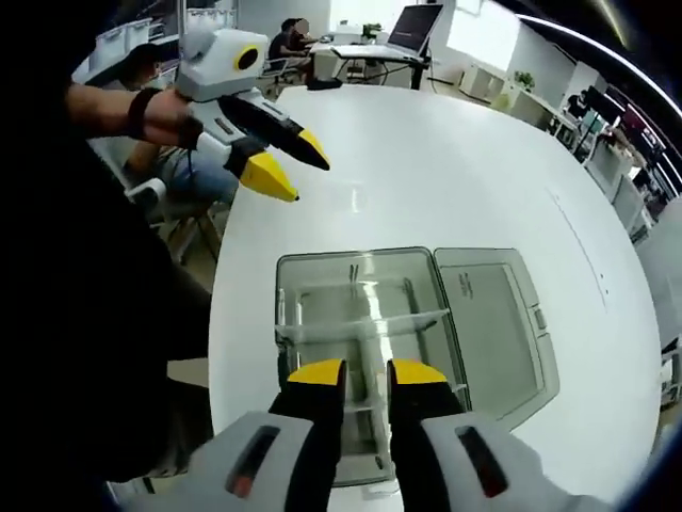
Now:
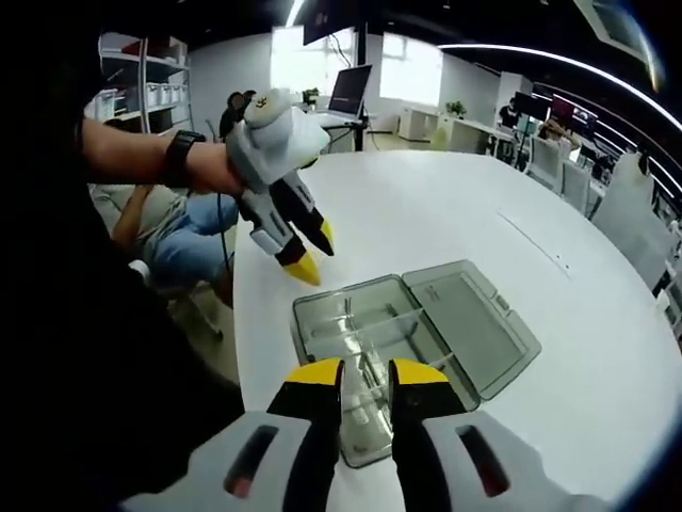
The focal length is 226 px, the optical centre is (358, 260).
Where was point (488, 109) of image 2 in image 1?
[557, 91]
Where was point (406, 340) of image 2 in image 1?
[415, 335]
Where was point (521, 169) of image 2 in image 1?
[579, 161]
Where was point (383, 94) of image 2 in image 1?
[450, 44]
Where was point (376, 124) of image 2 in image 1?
[438, 71]
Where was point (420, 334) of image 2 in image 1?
[434, 333]
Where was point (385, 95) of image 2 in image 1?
[452, 46]
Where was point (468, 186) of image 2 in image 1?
[528, 159]
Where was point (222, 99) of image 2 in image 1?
[275, 23]
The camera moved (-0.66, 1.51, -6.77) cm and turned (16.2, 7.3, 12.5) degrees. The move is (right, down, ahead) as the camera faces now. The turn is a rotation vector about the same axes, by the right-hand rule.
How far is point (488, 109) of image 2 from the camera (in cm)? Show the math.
In image 1: (557, 91)
Lens distortion: too large to triangulate
Estimated depth: about 435.9 cm
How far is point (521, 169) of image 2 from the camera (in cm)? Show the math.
In image 1: (579, 161)
Lens distortion: too large to triangulate
Estimated depth: about 310.2 cm
